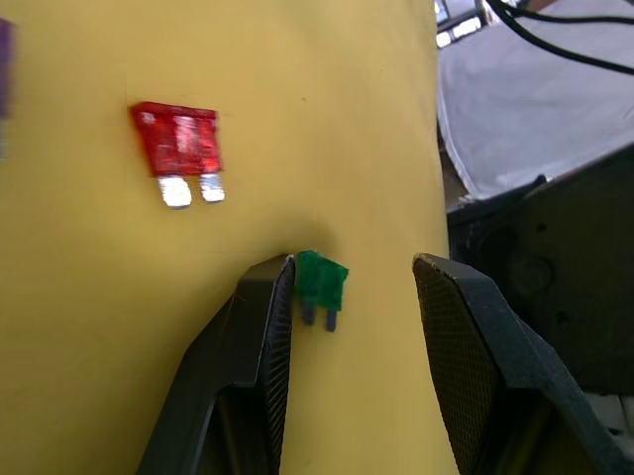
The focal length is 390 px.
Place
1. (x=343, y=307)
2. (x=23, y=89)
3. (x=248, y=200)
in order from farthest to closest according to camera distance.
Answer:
(x=343, y=307) → (x=248, y=200) → (x=23, y=89)

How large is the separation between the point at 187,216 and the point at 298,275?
33 millimetres

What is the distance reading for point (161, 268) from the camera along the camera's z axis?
0.230 ft

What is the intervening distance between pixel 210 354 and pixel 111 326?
0.053 feet

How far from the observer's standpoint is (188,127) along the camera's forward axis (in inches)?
3.17

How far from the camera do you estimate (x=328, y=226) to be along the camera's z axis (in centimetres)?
11.9

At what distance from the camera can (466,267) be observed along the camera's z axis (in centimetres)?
8.2

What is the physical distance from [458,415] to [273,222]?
0.060 meters

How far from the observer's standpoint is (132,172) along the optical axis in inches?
2.76

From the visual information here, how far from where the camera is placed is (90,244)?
0.201 feet

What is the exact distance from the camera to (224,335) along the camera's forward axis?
65mm

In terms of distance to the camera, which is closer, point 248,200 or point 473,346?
point 473,346

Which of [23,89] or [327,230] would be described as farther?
[327,230]

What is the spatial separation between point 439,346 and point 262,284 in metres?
0.039

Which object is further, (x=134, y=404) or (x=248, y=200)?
(x=248, y=200)

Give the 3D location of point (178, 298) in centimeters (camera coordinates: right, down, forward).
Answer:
(-2.5, 1.1, 7.1)

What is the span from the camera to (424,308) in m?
0.093

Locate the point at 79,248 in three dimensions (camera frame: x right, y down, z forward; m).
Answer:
(-0.037, 0.002, 0.060)

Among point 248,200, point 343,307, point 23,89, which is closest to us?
point 23,89

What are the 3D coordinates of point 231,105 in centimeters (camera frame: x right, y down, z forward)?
(-2.1, -3.3, 9.6)

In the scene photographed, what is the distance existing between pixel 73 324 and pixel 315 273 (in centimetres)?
5.5

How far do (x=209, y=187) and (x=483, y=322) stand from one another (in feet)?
0.197

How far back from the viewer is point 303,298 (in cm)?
9.9
